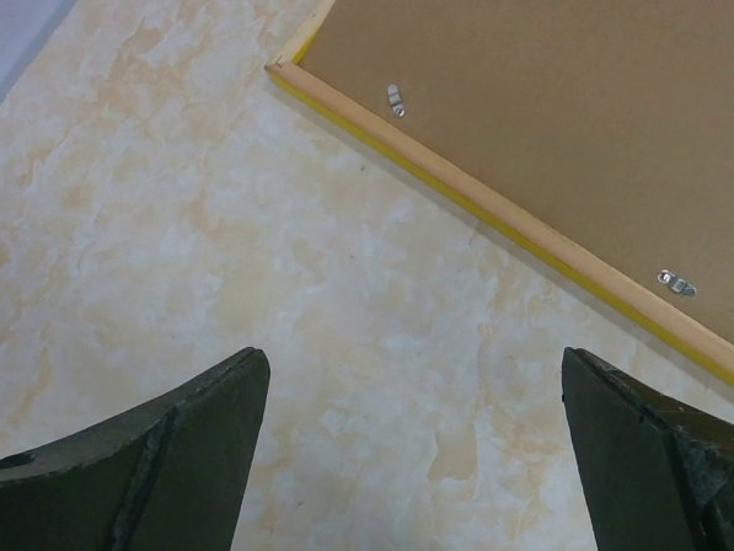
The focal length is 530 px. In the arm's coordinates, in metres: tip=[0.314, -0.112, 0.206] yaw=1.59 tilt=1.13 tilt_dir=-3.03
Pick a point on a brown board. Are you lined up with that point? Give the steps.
Brown board: at (698, 129)
Where the gripper would land if it went straight down: (473, 401)
Gap right in the image ~ 0.148 m
Gap up in the image ~ 0.168 m
Image right, in the arm's axes = (cos(yaw), sin(yaw)) = (cos(1.59), sin(1.59)) = (-0.019, 1.000)
Image up, in the arm's axes = (-sin(yaw), cos(yaw)) = (-1.000, -0.019)
Move = gap right * image right + gap up * image up = 0.148 * (-0.019, 1.000) + 0.168 * (-1.000, -0.019) = (-0.171, 0.145) m
Goal = tip + move = (0.314, -0.112) + (-0.171, 0.145) = (0.143, 0.033) m
Distance to move = sqrt((-0.171)**2 + 0.145**2) = 0.224 m
Lined up (within 0.02 m)? 0.224 >= 0.02, so no
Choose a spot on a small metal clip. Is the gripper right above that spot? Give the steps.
Small metal clip: at (681, 288)
Where the gripper would land if it went straight down: (473, 401)
Gap right in the image ~ 0.125 m
Gap up in the image ~ 0.065 m
Image right, in the arm's axes = (cos(yaw), sin(yaw)) = (cos(1.59), sin(1.59)) = (-0.019, 1.000)
Image up, in the arm's axes = (-sin(yaw), cos(yaw)) = (-1.000, -0.019)
Move = gap right * image right + gap up * image up = 0.125 * (-0.019, 1.000) + 0.065 * (-1.000, -0.019) = (-0.067, 0.124) m
Goal = tip + move = (0.314, -0.112) + (-0.067, 0.124) = (0.247, 0.012) m
Distance to move = sqrt((-0.067)**2 + 0.124**2) = 0.141 m
Lined up (within 0.02 m)? 0.141 >= 0.02, so no
